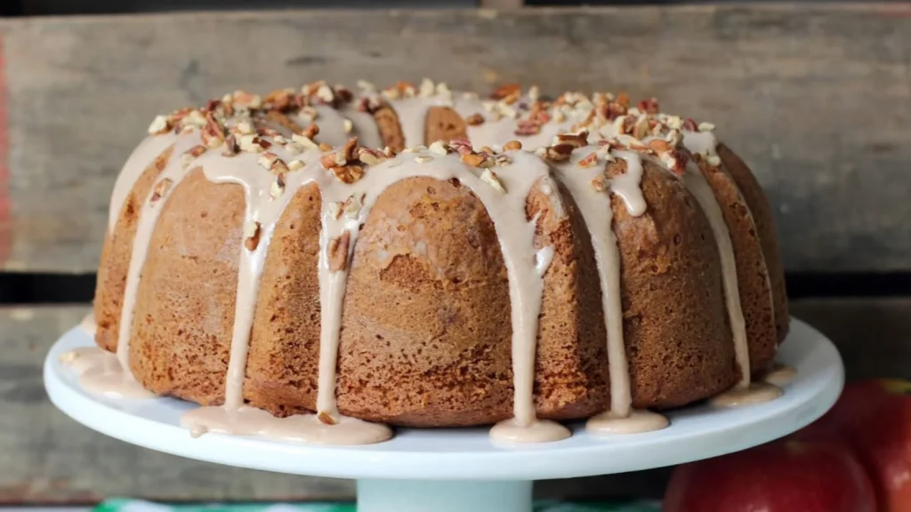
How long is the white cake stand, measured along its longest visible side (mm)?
290
